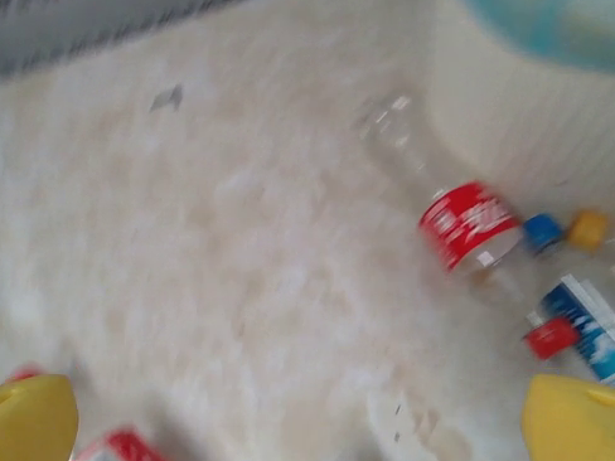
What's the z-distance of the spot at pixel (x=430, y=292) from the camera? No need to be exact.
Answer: about 39 cm
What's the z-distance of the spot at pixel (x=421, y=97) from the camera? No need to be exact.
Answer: about 44 cm
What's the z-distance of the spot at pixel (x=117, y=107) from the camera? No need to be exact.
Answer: about 50 cm
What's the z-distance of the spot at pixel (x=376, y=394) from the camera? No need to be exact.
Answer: about 35 cm
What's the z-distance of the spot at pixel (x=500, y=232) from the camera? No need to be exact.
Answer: about 35 cm
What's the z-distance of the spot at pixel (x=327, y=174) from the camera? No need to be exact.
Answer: about 45 cm
